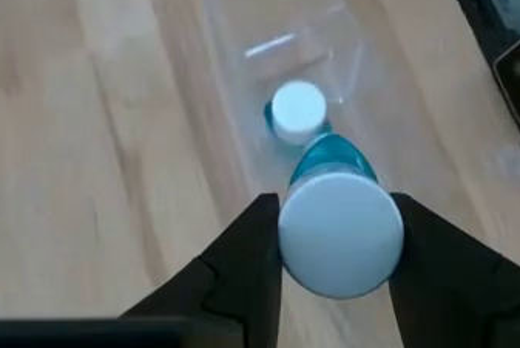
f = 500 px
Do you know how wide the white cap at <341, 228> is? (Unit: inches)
0.9 in

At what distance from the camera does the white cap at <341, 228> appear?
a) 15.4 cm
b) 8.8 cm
b) 8.8 cm

